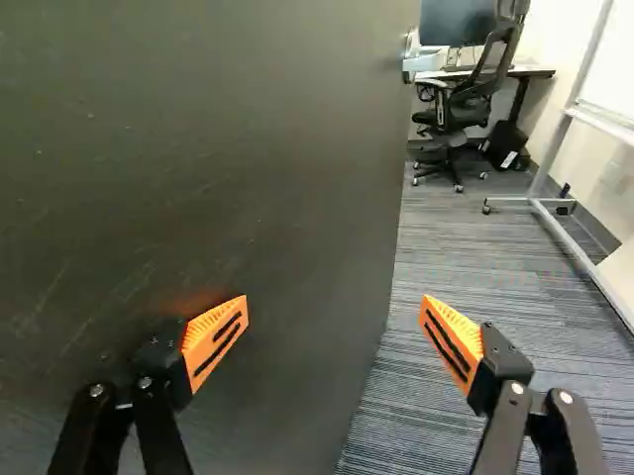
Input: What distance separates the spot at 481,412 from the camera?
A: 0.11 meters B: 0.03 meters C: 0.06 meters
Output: A
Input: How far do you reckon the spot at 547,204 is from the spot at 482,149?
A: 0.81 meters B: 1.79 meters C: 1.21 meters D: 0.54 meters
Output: C
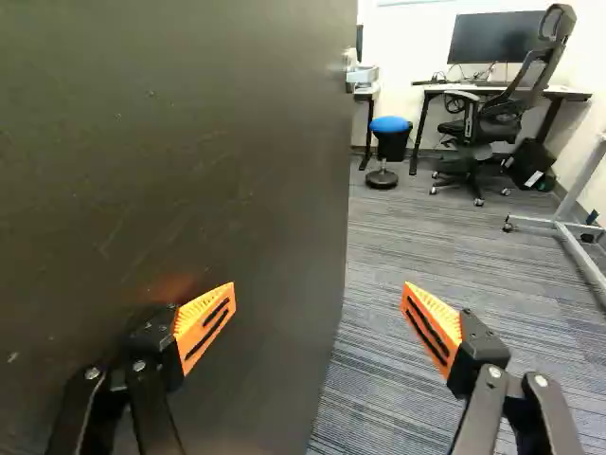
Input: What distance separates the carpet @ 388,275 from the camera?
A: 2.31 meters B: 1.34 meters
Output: B
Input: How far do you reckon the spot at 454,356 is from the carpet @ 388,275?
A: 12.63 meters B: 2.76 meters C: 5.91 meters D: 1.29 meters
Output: D
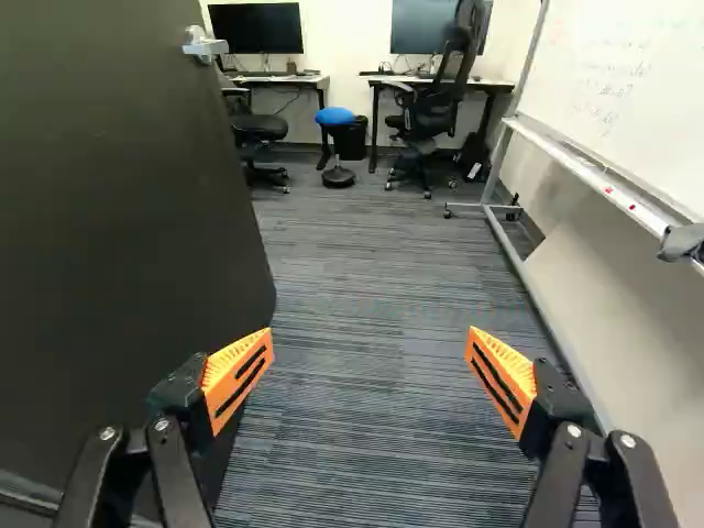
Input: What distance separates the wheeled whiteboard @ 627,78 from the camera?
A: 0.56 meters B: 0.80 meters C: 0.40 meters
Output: B
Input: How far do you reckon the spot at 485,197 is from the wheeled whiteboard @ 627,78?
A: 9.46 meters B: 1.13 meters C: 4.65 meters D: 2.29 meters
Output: B
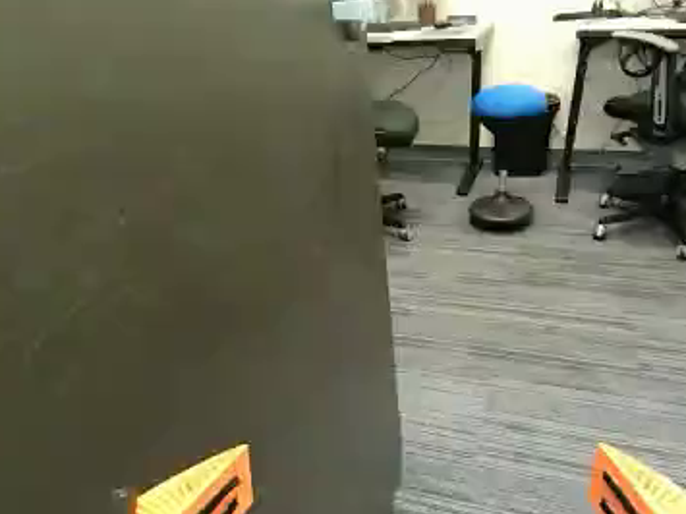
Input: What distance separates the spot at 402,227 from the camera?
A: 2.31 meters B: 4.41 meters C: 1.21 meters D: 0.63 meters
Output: A
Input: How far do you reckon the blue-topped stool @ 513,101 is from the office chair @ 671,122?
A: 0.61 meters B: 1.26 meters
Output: A
